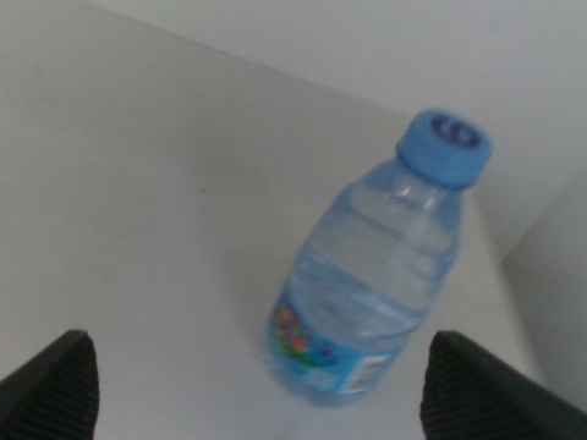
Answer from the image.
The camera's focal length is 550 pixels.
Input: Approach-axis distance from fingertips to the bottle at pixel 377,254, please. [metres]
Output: roughly 0.098 m
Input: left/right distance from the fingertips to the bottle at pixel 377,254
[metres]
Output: right 0.049 m
